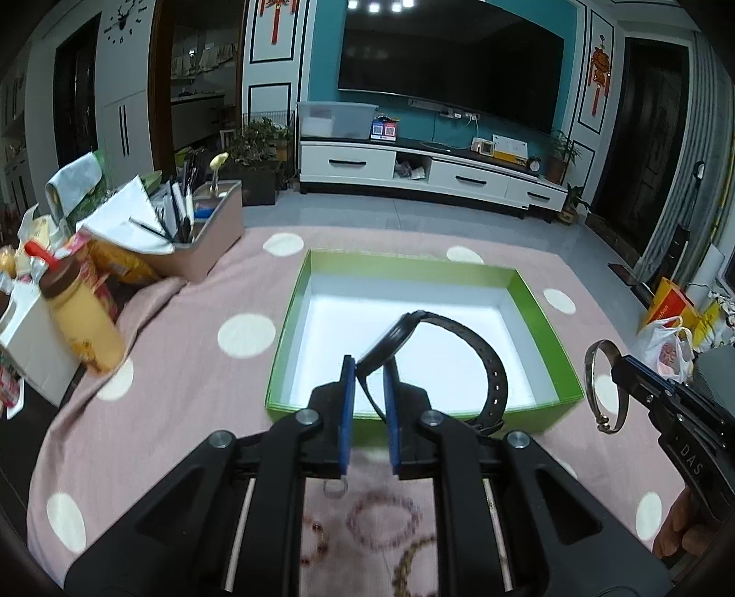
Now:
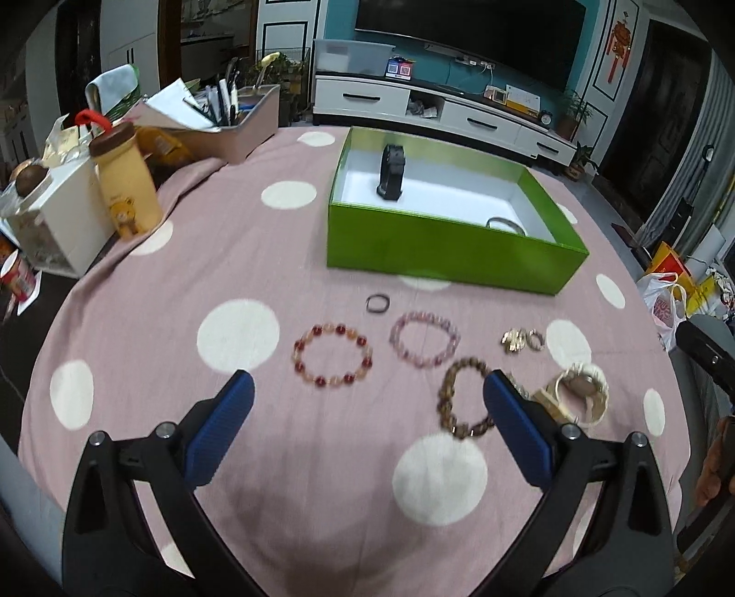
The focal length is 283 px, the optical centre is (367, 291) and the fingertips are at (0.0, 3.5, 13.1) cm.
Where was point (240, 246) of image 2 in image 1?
[197, 406]
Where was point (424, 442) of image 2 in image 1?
out of view
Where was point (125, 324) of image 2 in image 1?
[101, 471]
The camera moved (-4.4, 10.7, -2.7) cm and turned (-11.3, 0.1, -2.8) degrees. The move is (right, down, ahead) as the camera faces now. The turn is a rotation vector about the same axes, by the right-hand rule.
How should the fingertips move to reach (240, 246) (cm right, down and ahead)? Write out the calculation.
Match in image 1: (197, 406)
Lens distortion: too large to triangulate
Depth by eye ~ 27.3 cm
Right of the camera ~ -13.3 cm
Down from the camera ~ -4.6 cm
Offset = (right, down, depth) - fingertips = (-13.3, -4.6, 27.3) - (0.0, 3.5, 13.1) = (-13.3, -8.1, 14.2) cm
Between the fingers? no
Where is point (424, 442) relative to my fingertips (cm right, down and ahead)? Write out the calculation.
Match in image 1: out of view, so can't triangulate
Depth by eye ~ 17.8 cm
Right of the camera ~ 4.1 cm
Down from the camera ~ 10.8 cm
Offset = (right, down, depth) - fingertips = (4.1, 10.8, 17.8) - (0.0, 3.5, 13.1) = (4.1, 7.3, 4.7) cm
Between the fingers? no
